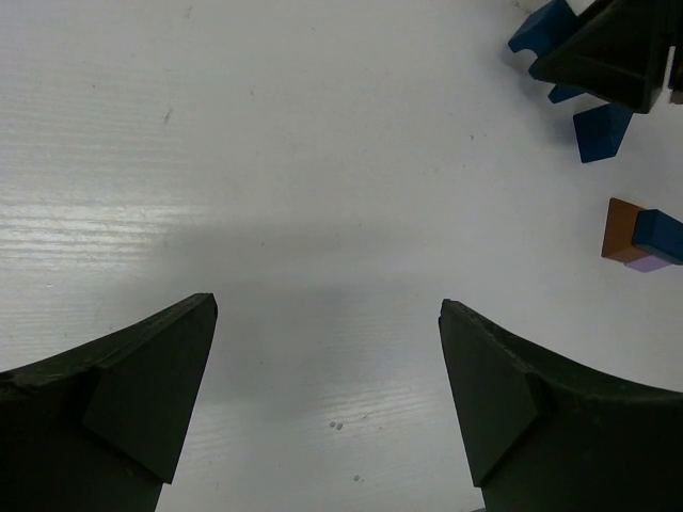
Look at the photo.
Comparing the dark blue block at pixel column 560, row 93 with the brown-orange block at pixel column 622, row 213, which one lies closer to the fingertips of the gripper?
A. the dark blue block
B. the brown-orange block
A.
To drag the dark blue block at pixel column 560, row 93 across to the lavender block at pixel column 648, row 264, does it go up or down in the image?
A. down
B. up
A.
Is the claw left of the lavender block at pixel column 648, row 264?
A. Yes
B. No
A.
